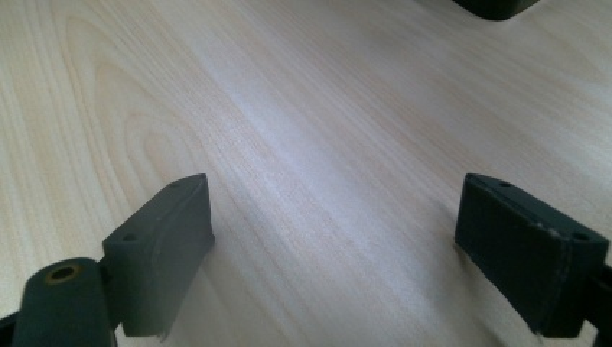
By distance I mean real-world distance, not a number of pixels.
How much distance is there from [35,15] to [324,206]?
18.2cm

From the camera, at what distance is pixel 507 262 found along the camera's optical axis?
0.070 meters

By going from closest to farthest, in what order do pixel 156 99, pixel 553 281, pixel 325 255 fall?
pixel 553 281 → pixel 325 255 → pixel 156 99

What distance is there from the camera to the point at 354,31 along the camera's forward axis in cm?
15.0

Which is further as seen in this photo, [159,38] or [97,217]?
[159,38]

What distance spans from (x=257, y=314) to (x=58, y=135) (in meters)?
0.107

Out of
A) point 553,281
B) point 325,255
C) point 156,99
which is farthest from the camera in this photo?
point 156,99

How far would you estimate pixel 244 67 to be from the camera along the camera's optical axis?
140 mm

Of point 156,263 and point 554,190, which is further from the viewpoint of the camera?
point 554,190

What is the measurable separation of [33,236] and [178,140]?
0.056 metres

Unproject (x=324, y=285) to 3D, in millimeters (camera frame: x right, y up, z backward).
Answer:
(6, -34, -95)

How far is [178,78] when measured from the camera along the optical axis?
0.138 meters

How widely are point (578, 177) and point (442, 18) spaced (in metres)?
0.094

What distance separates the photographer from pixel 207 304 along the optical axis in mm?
93

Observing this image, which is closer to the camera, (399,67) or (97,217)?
(97,217)

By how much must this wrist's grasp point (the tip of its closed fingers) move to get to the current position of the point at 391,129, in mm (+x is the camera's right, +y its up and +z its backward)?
(25, 24, -10)

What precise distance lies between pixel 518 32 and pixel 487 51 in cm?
2.2

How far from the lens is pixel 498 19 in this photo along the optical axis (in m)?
0.152

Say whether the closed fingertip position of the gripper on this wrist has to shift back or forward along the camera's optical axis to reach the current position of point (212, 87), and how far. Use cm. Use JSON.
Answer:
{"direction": "forward", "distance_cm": 2.2}

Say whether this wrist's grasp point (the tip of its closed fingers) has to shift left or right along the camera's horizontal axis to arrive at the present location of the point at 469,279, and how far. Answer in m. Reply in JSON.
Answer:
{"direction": "right", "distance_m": 0.041}

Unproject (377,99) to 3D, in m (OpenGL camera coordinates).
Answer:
(0.030, 0.031, -0.130)

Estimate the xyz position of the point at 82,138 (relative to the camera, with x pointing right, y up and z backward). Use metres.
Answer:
(-0.088, 0.014, -0.123)

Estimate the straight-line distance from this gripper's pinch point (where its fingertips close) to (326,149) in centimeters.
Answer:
1.6

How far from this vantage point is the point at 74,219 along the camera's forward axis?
0.350 ft

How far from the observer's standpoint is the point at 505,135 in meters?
0.120

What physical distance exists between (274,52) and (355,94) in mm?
44

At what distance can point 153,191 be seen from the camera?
0.365 ft
